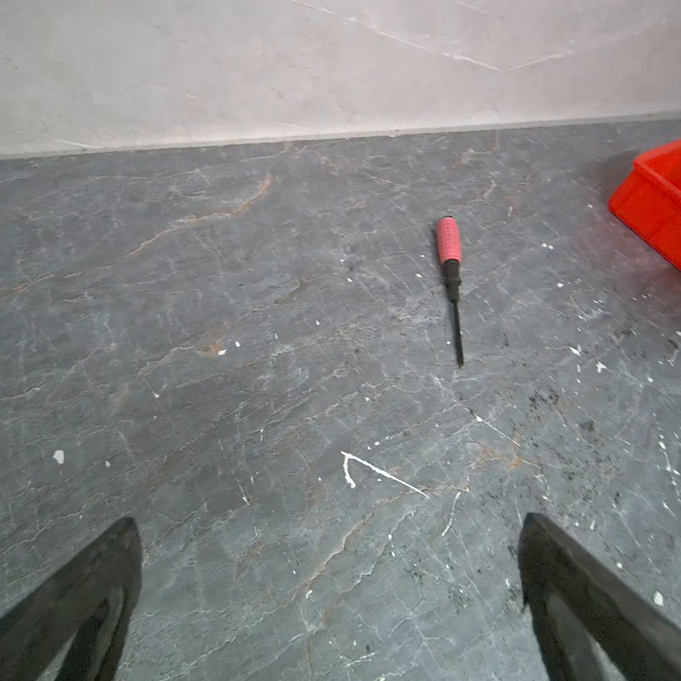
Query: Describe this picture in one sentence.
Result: A screwdriver with a red and black handle lies on a grey, marked surface, with part of a red plastic container at the right edge and dark gripper fingers at the bottom.
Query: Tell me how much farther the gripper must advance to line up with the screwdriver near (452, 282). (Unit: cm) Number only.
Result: 29.0
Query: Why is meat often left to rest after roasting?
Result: So it keeps its juices
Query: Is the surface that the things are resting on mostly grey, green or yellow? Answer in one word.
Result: Grey
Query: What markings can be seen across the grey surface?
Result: It has thin, vein-like lines along with white specks and scratches.
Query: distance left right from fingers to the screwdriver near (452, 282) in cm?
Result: right 12.4
